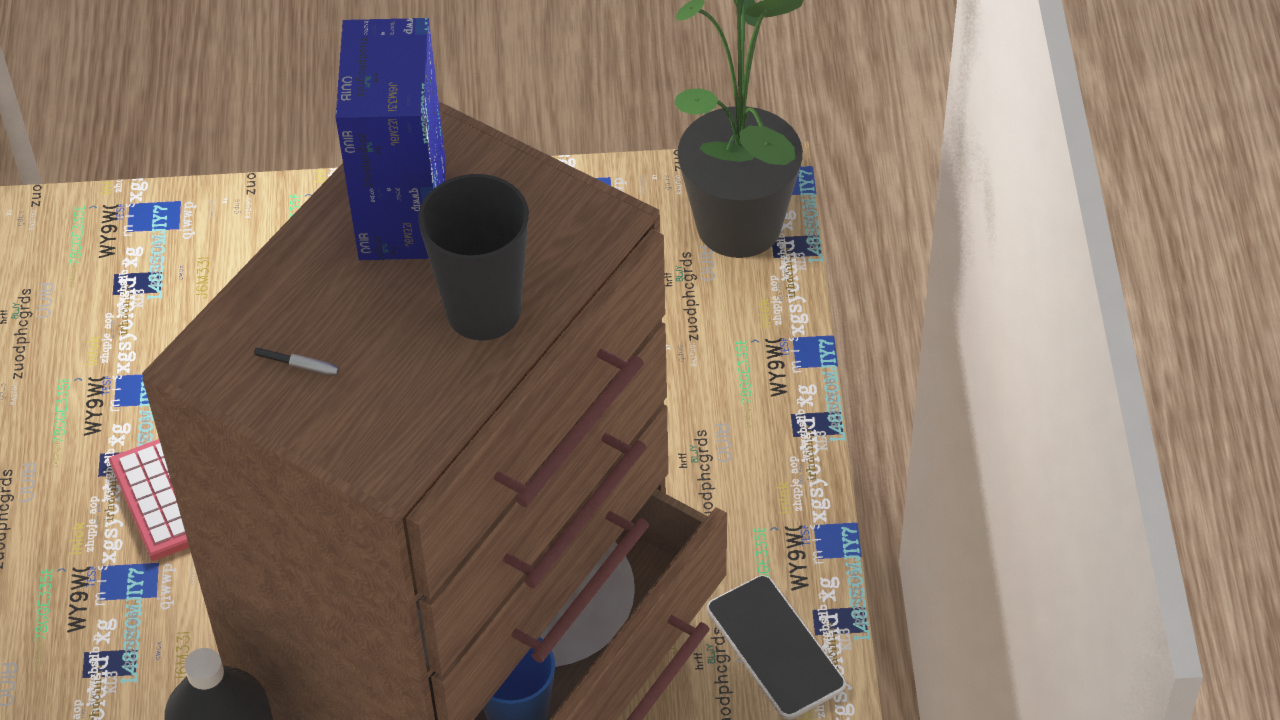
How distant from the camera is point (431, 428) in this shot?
79.57 inches

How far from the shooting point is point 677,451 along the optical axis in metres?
2.716

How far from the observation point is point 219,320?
82.16 inches

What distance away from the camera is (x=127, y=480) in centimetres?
269.1

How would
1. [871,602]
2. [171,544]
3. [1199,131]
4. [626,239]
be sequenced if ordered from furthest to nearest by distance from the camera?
[1199,131]
[871,602]
[171,544]
[626,239]

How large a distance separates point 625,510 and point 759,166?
0.561 m

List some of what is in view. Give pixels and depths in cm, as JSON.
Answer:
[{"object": "phone", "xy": [776, 647], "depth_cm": 256.7}, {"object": "cup", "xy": [473, 230], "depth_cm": 205.9}]

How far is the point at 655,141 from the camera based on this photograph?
4.144 meters

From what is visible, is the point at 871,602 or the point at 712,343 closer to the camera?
the point at 712,343

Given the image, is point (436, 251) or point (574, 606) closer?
point (436, 251)

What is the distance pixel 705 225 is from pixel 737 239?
3.7cm

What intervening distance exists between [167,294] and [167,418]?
0.791 metres

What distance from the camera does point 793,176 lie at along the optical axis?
2778mm

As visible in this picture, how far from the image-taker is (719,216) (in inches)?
110.14

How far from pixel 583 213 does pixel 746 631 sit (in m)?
0.591

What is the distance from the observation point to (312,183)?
294.0 cm

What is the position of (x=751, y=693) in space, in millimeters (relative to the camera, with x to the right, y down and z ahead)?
(105, 314, 2546)

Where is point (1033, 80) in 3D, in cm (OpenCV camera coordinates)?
(34.5, -24.5, 237.4)
